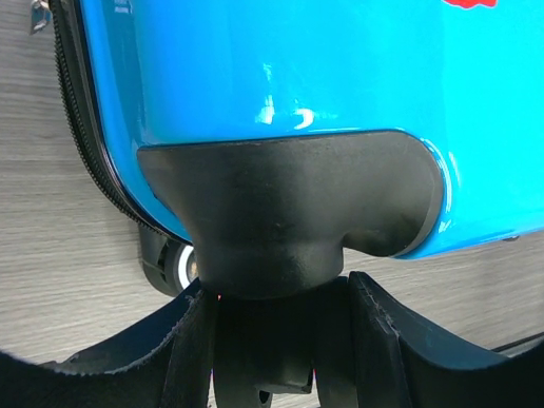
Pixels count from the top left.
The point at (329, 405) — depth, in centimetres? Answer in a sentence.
The depth is 12.9 cm.
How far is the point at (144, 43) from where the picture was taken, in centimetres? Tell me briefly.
10.4 cm, roughly.
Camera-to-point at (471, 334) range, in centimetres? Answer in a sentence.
I'd estimate 47.3 cm.
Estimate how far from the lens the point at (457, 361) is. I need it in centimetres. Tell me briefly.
6.4 cm from the camera.
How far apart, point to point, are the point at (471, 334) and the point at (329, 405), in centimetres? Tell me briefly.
Somewhere around 41.9 cm.
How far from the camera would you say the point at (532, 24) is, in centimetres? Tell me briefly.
Estimated at 14.1 cm.
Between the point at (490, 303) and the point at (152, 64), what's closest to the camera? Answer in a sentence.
That's the point at (152, 64).
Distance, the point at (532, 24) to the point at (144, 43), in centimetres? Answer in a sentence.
The distance is about 12.9 cm.
